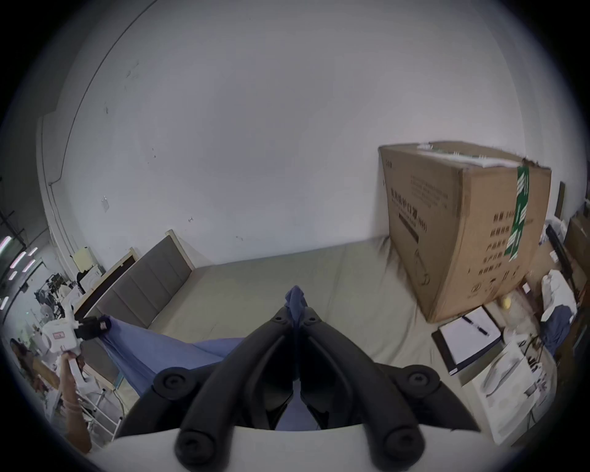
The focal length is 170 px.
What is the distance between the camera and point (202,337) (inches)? 25.8
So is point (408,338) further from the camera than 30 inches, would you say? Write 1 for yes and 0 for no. 0
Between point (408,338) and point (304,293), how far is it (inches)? 18.5
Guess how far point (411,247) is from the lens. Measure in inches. 23.1
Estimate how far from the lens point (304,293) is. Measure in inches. 29.8
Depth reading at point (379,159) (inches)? 30.0
